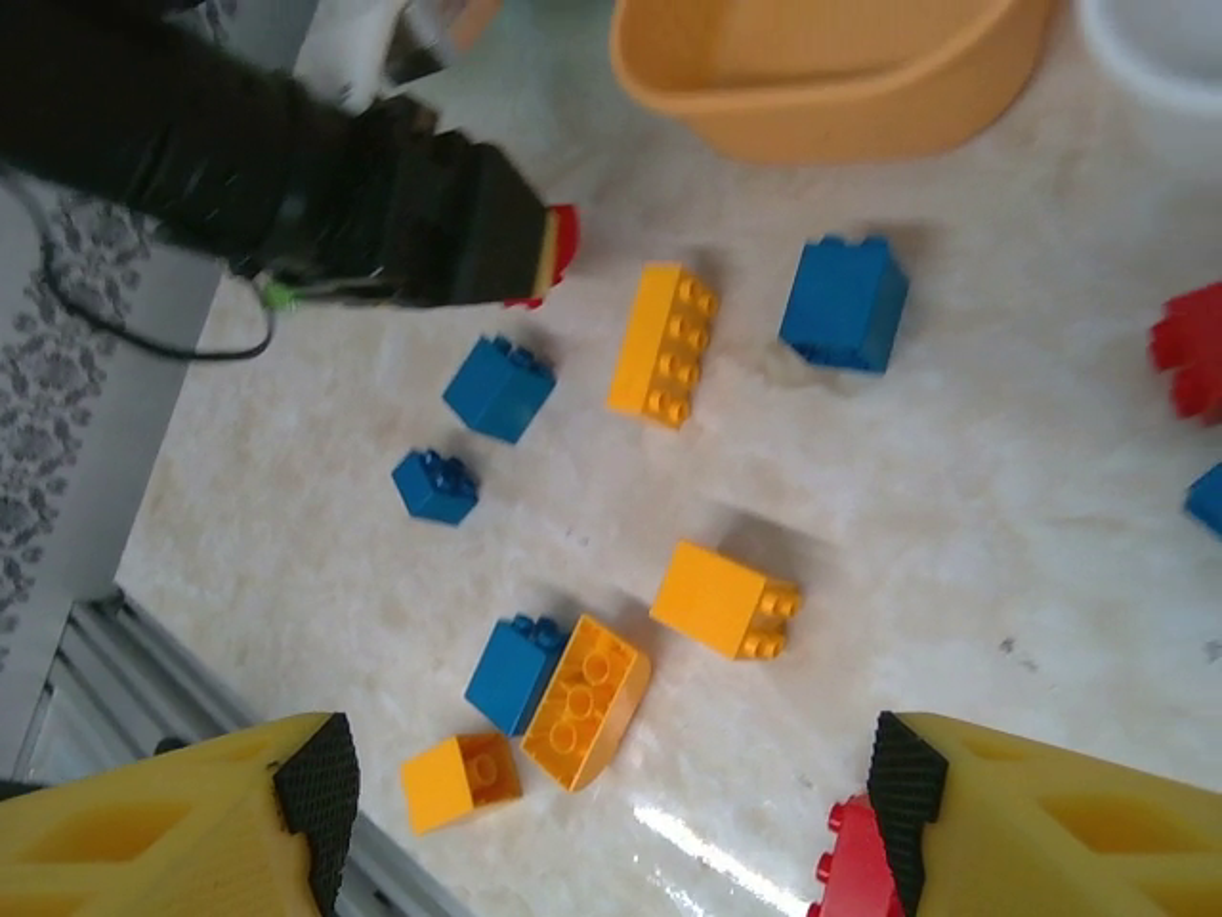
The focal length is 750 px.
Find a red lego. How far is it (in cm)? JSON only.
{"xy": [1194, 344], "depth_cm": 20.3}
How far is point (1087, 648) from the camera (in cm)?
22.8
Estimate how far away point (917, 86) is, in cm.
23.4
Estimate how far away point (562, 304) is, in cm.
38.4
